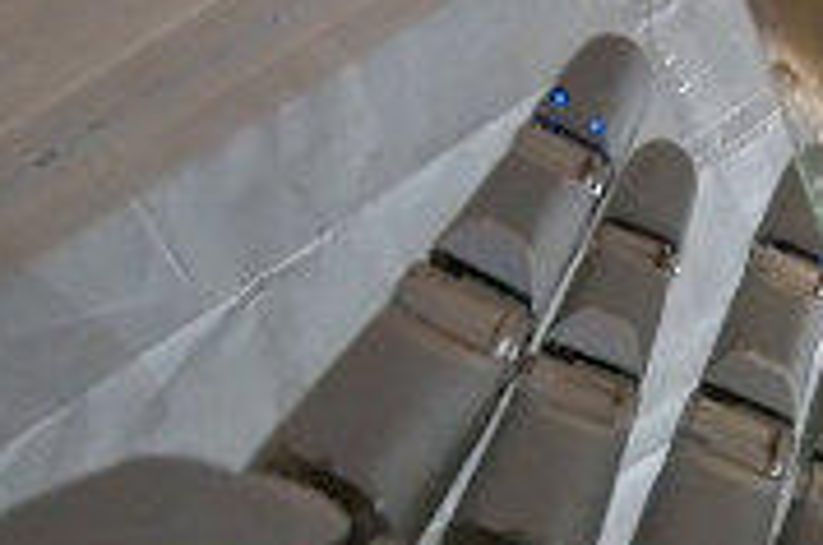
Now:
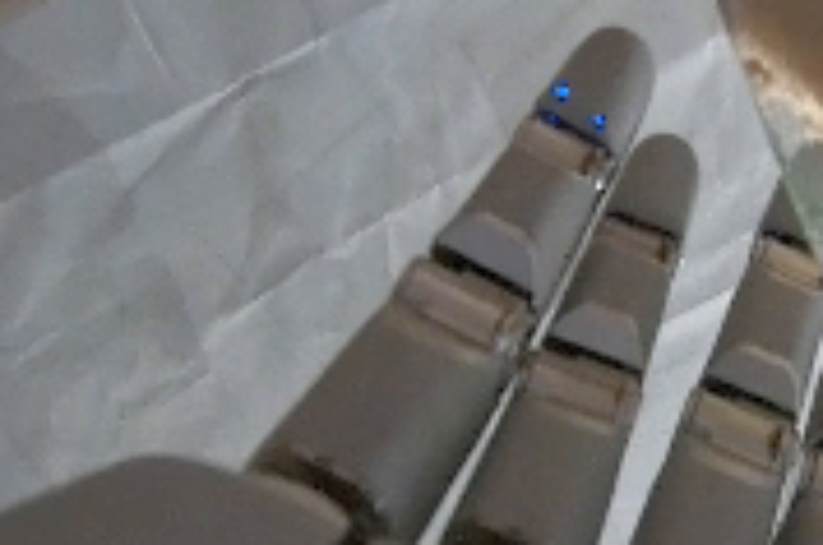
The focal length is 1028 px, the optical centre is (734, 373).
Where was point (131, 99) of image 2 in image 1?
[159, 309]
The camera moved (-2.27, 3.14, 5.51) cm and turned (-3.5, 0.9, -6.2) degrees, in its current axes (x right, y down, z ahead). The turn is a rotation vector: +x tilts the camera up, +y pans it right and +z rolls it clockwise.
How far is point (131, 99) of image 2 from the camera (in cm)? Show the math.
Same point in image 1: (159, 309)
Lens distortion: small, but non-square pixels can throw off triangulation
Estimated depth ≈ 63.3 cm
